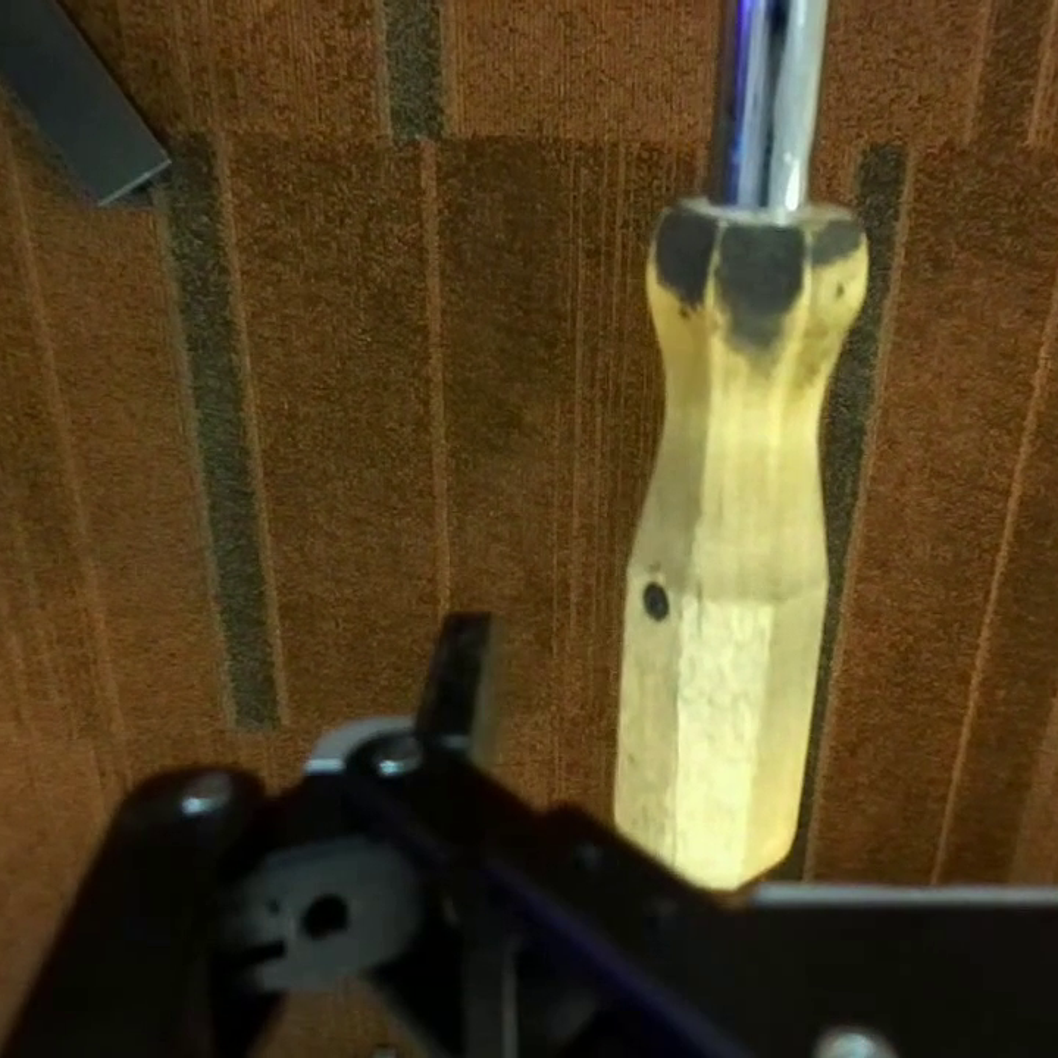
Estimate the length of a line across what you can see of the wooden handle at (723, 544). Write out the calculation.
Real size: about 3.1 cm
Opposite edges: (635, 538), (824, 551)
Size in the image = sqrt((824 - 635)^2 + (551 - 538)^2) = 189 px
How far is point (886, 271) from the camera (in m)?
1.026
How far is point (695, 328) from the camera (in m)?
0.153
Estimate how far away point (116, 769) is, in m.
1.182
